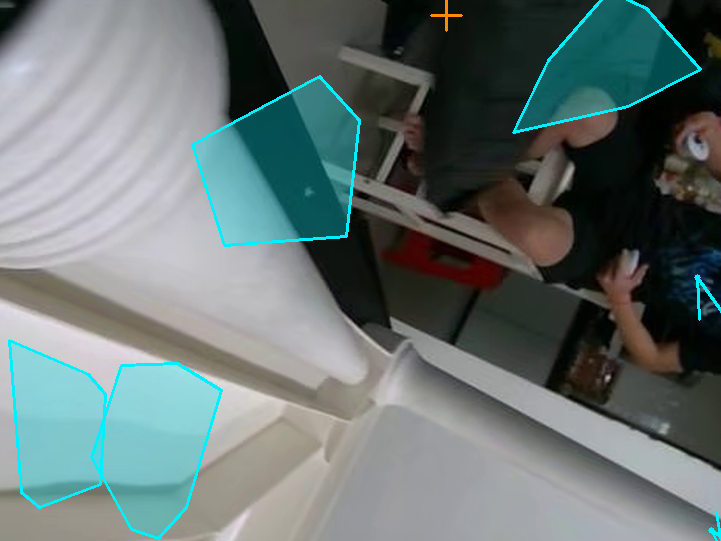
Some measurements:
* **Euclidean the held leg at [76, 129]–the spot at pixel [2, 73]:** 1.0 cm
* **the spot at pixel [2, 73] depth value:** 6.3 cm
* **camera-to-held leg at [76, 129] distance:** 7.2 cm
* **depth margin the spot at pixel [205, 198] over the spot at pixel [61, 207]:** 2.8 cm
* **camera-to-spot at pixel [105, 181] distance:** 8.0 cm
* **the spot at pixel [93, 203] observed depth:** 8.1 cm
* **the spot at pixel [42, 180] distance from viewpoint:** 7.4 cm
